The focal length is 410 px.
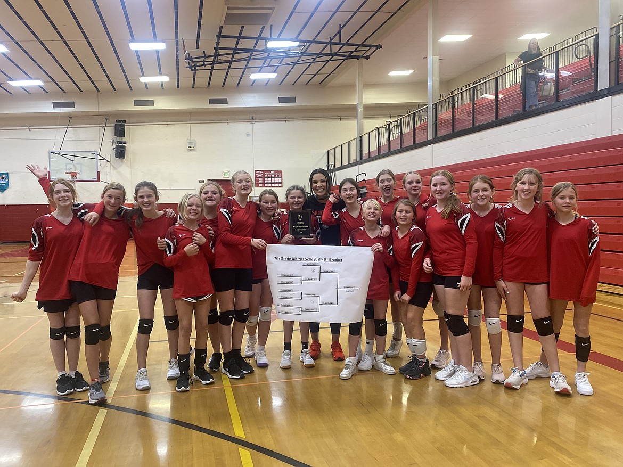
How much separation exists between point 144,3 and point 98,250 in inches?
385

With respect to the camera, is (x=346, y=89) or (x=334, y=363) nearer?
(x=334, y=363)

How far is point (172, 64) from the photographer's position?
14805 mm

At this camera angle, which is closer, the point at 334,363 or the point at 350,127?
the point at 334,363

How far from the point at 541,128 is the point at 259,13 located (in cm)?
765

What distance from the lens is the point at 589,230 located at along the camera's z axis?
299 centimetres

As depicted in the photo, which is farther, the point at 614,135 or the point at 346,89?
the point at 346,89

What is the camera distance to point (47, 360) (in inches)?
163

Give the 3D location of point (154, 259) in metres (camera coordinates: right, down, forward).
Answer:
(-1.27, 0.21, 3.29)

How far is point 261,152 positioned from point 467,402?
17.0 metres

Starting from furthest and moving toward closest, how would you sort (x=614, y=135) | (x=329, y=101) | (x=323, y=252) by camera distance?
(x=329, y=101)
(x=614, y=135)
(x=323, y=252)

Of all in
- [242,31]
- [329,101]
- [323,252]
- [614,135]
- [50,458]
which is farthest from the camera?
[329,101]

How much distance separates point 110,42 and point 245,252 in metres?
12.5

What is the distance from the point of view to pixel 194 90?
17.8 m

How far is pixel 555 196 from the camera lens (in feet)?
9.98

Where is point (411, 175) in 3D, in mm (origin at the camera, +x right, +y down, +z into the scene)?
(884, -511, 3586)

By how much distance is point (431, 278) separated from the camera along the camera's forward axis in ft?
10.9

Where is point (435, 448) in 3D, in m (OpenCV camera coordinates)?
(0.73, 1.26, 2.39)

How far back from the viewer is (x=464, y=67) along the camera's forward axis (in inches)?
645

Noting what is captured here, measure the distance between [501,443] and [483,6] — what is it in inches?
471

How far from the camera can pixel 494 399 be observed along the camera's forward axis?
9.82ft

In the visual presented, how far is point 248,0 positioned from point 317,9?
1.90 m

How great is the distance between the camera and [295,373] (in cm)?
361
